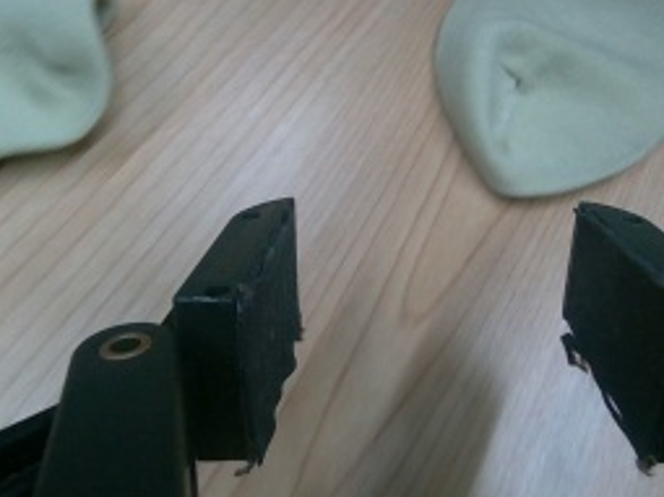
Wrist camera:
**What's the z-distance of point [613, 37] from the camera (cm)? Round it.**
17 cm

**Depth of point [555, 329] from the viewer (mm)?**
127 mm

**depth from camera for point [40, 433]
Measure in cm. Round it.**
7 cm

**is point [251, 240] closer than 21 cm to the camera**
yes

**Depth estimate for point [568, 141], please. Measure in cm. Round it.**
15 cm

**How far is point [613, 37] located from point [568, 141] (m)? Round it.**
0.05 m

